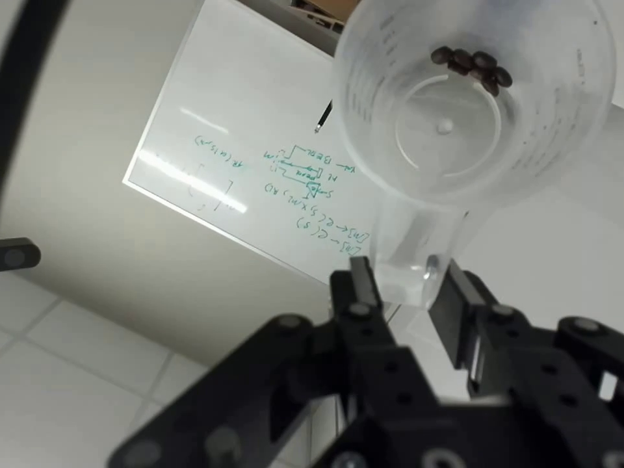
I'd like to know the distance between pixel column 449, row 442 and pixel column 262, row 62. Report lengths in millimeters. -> 2006 mm
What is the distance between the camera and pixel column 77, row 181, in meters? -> 2.296 m
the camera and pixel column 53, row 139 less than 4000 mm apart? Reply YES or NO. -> YES
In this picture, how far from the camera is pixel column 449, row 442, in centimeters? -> 7.7 cm
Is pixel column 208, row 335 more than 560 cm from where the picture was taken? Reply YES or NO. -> NO
